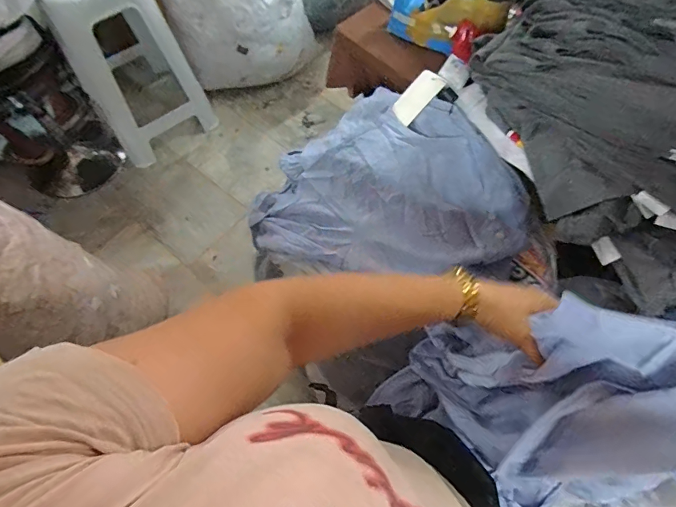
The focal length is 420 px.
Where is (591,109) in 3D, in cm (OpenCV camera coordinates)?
(30.3, -17.2, 50.4)

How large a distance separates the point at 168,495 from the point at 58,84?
7.256 feet

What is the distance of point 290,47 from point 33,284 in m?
1.403

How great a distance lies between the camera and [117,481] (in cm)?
16.7

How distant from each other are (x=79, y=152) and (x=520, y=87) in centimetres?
165.5

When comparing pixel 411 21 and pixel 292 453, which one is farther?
pixel 411 21

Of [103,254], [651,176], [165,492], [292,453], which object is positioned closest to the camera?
[165,492]

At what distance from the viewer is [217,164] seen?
66.26 inches

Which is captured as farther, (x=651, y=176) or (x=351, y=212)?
(x=351, y=212)

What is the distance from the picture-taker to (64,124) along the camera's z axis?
5.687 ft

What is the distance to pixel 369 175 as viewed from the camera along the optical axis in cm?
63.1

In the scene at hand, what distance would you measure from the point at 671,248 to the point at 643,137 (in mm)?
132

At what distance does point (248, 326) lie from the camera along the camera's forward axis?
1.017 ft

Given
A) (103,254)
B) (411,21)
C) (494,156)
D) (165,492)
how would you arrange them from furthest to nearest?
(103,254) → (411,21) → (494,156) → (165,492)

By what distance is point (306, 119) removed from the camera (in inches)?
71.14

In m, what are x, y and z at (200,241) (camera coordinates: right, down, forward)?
(-0.548, -0.047, 1.681)

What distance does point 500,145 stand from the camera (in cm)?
62.5

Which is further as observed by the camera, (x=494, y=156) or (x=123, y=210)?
(x=123, y=210)

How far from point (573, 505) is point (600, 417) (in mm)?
431

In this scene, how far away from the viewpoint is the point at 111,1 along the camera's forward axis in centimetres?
132.0

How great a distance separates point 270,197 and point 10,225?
490mm

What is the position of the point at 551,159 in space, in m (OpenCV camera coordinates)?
(0.280, -0.124, 0.554)

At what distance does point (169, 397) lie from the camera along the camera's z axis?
224mm
